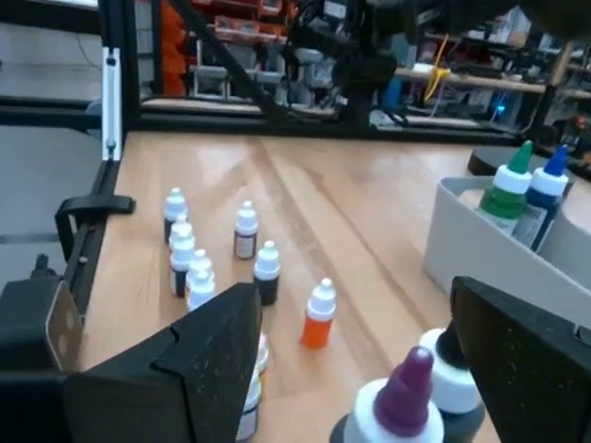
Which is at less depth: the orange-bodied bottle located at [318, 315] or the surface at [22, 314]? The surface at [22, 314]
Work out how far the surface at [299, 137] is from the camera's viewpoint. Roughly 65.0 centimetres
Give the 3D distance separating the surface at [22, 314] and the orange-bodied bottle located at [318, 315]. Roughly 15.2 centimetres
The surface at [419, 223] is less than 20 centimetres from camera, true? Return a boolean. False
Camera-to-surface at [555, 218] range? Roughly 36.0 centimetres
The surface at [456, 347] is how far from the camera? Roughly 13.4 centimetres
Guess how far the surface at [160, 297] is from the lens. Roughly 28.8 centimetres
Distance of the surface at [447, 65] relative to the surface at [299, 137]? Roughly 228.0 centimetres
